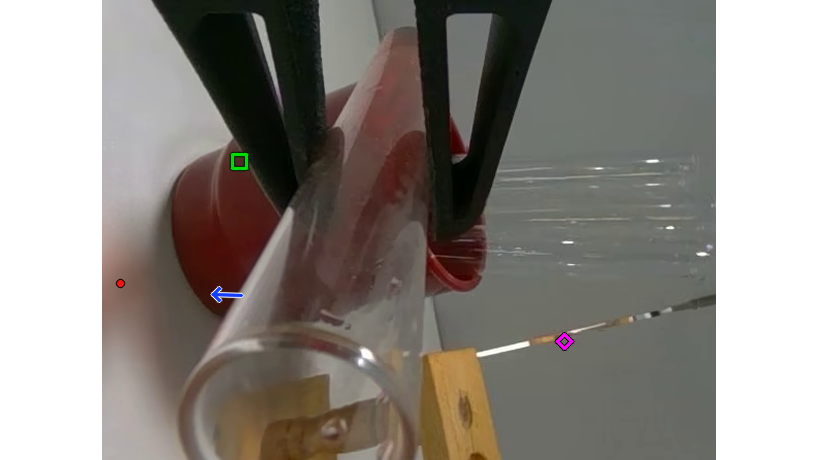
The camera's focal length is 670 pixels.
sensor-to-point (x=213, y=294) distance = 23.2 centimeters
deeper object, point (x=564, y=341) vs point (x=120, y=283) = point (x=564, y=341)
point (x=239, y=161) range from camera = 22.5 centimeters
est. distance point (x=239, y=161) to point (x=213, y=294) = 4.7 centimeters
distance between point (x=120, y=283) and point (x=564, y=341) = 26.3 centimeters
